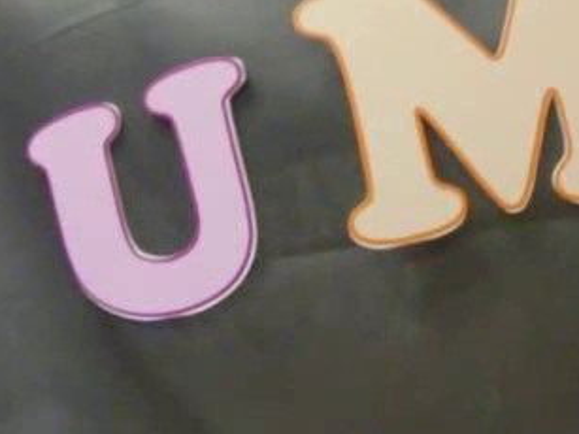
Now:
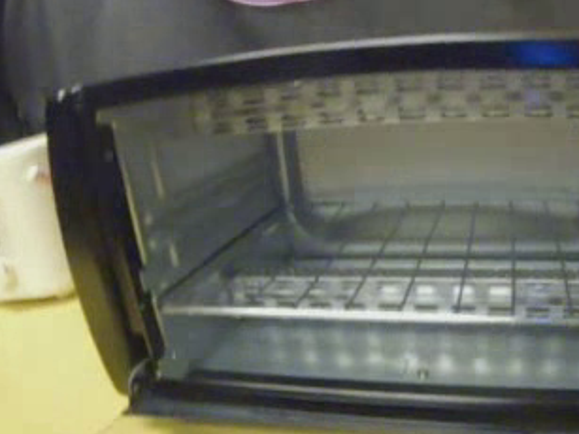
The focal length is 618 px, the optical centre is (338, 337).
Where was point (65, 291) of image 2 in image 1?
out of view
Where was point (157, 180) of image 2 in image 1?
out of view
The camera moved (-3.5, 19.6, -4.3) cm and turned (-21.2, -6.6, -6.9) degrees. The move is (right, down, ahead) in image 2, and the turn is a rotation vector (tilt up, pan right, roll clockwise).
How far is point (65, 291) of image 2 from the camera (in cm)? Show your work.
In image 1: out of view, so can't triangulate
Estimated depth ≈ 55.2 cm
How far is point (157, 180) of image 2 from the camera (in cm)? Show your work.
In image 1: out of view, so can't triangulate
Estimated depth ≈ 29.8 cm
